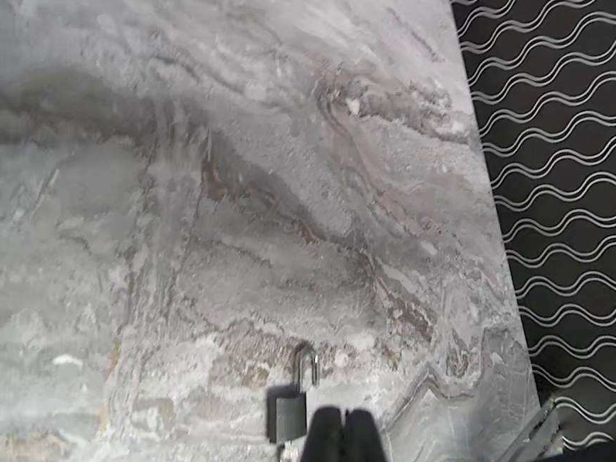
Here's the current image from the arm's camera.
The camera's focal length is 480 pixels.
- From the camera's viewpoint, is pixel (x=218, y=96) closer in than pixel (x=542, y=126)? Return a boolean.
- True
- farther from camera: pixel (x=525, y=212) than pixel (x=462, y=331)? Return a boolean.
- True
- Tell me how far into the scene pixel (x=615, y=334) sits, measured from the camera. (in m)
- ~0.632 metres.
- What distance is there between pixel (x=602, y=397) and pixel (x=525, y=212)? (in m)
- ~0.254 metres.
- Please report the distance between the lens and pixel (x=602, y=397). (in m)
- ~0.654 metres.
